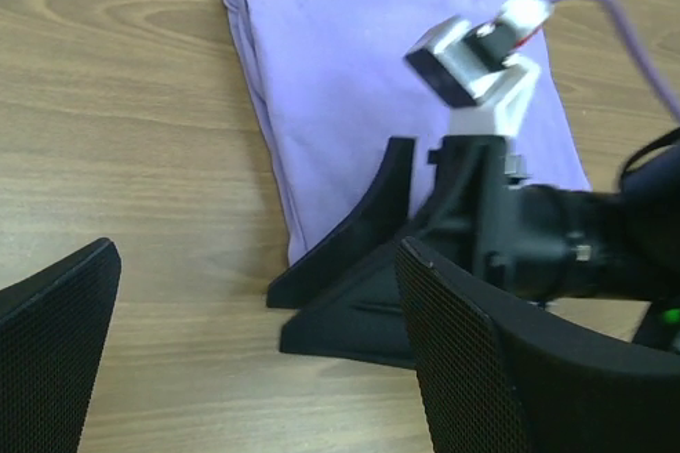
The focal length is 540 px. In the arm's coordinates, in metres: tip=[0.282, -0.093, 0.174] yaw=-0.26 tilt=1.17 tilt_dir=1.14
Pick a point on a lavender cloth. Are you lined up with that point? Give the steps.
Lavender cloth: pixel (320, 46)
Going straight down, the gripper lands at: (157, 285)
Offset right in the picture ≈ 0.094 m
Offset up in the picture ≈ 0.152 m
Picture right, in the arm's axes = (cos(yaw), sin(yaw)) = (cos(-0.26), sin(-0.26)) = (0.966, -0.257)
Picture up, in the arm's axes = (-sin(yaw), cos(yaw)) = (0.257, 0.966)
Move = offset right · picture right + offset up · picture up = 0.094 · (0.966, -0.257) + 0.152 · (0.257, 0.966) = (0.130, 0.123) m
Target = tip + move = (0.282, -0.093) + (0.130, 0.123) = (0.412, 0.030) m
Distance to move = √(0.130² + 0.123²) = 0.179 m
Lined up (within 0.02 m)? 0.179 ≥ 0.02, so no
